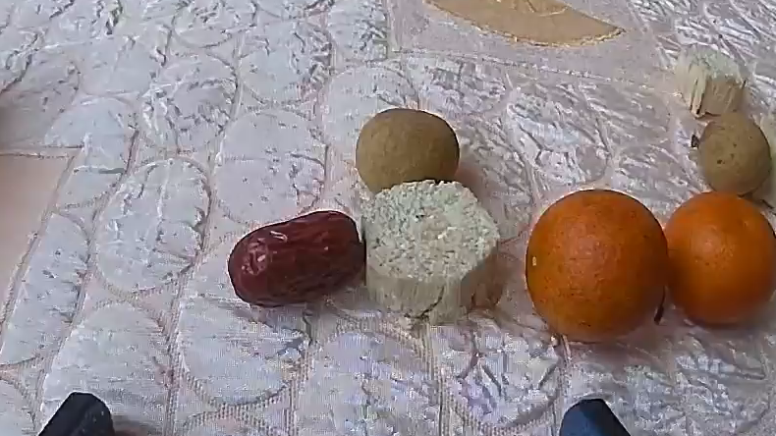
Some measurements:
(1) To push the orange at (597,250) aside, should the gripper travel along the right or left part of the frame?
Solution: Right
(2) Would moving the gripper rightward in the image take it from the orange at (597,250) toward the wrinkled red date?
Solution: No
